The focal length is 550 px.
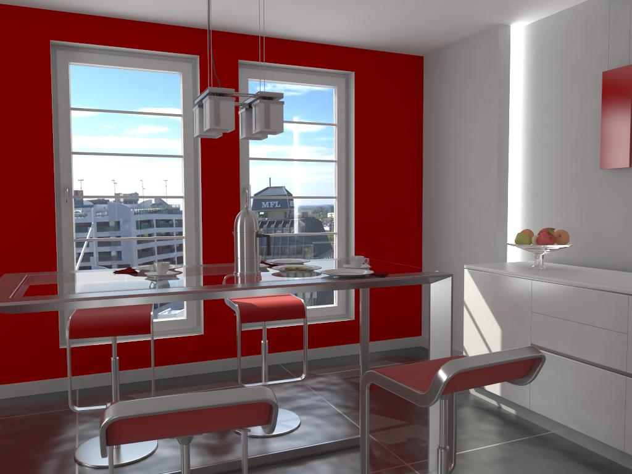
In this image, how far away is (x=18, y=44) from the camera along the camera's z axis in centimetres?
361

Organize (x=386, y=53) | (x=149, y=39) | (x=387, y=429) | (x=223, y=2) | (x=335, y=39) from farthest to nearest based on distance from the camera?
(x=386, y=53), (x=335, y=39), (x=149, y=39), (x=223, y=2), (x=387, y=429)

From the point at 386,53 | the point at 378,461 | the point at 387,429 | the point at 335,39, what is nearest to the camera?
the point at 378,461

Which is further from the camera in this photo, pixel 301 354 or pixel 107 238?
pixel 301 354

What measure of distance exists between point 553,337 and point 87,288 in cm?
240

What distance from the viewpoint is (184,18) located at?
3.86 metres

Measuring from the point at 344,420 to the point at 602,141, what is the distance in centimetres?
233

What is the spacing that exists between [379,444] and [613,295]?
4.63 feet

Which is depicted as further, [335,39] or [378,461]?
[335,39]

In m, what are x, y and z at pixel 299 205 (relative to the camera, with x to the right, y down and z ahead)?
(-0.14, -0.26, 4.59)

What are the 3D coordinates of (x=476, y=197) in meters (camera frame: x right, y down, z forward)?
(1.25, -0.31, 4.26)

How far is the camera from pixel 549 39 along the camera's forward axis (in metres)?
3.83

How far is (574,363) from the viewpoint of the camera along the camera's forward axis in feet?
9.45

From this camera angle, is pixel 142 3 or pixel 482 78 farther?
pixel 482 78

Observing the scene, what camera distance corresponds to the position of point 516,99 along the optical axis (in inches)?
162

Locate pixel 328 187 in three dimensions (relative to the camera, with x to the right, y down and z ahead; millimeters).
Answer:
(103, -425, 4687)

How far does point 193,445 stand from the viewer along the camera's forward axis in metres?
2.93

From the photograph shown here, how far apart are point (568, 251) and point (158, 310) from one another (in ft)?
9.82

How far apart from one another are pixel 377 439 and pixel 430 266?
2135 mm

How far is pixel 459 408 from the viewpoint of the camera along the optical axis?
11.3ft

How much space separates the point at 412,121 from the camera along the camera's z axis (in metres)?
4.84

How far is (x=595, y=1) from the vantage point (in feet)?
11.4

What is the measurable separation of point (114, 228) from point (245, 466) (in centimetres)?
277
